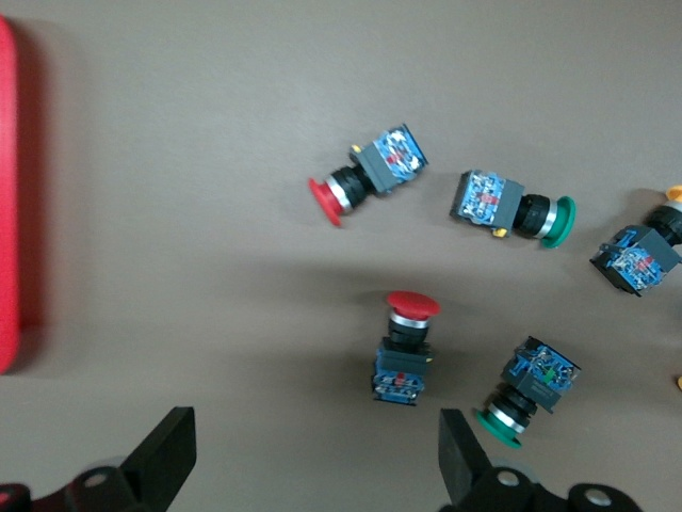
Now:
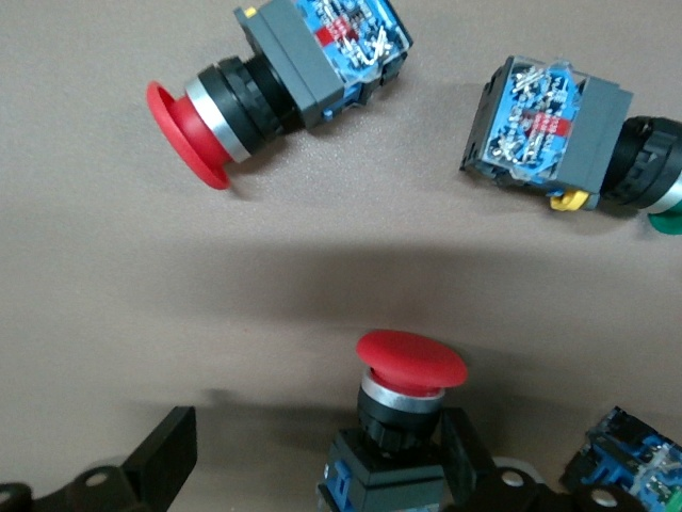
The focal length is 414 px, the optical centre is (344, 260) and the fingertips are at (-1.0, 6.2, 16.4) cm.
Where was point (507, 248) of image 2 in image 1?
[472, 253]
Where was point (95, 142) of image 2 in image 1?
[267, 200]
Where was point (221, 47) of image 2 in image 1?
[338, 160]
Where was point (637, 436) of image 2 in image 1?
[535, 347]
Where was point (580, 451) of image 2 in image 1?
[511, 359]
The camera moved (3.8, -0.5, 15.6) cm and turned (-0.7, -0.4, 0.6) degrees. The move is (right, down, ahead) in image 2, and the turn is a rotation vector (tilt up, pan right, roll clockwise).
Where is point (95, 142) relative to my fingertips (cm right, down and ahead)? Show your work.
Match in image 1: (267, 200)
Lens distortion: small
With the camera's turn undone = (267, 200) rotated by (0.7, 0.4, -0.6) degrees = (269, 196)
Shift in x = 269 - 95 = 174 px
Pixels from centre = 269 - 344 = -75 px
Depth = (focal length * move right - pixels from centre * move ahead) / shift = (414 * 3.8 - (-75) * 15.6) / 174 = (1573.2 - (-1170)) / 174 = 2743.2 / 174 = 15.8 cm
Right of the camera = (x - centre x) * depth / focal length = (95 - 344) * 15.8 / 414 = -9.5 cm
Down from the camera = (y - centre y) * depth / focal length = (142 - 260) * 15.8 / 414 = -4.5 cm
From the fingertips = (right, down, depth) - fingertips = (-9.5, -4.5, 15.8) - (-1.0, 6.2, 16.4) = (-8.5, -10.7, -0.6) cm
Is that point where the fingertips would close? no
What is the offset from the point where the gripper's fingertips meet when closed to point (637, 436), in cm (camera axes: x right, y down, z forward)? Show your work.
Match in image 1: (535, 347)
Lens distortion: small
With the camera's turn undone = (535, 347) rotated by (0.7, 0.4, -0.6) degrees = (539, 340)
Shift in x = 539 - 637 = -98 px
Pixels from centre = 539 - 344 = 195 px
Depth = (focal length * move right - pixels from centre * move ahead) / shift = (414 * 3.8 - 195 * 15.6) / (-98) = (1573.2 - 3042) / (-98) = -1468.8 / (-98) = 15.0 cm
Right of the camera ≈ 10.8 cm
Down from the camera ≈ 6.5 cm
From the fingertips = (right, down, depth) - fingertips = (10.8, 6.5, 15.0) - (-1.0, 6.2, 16.4) = (11.8, 0.3, -1.4) cm
Is that point where the fingertips would close? no
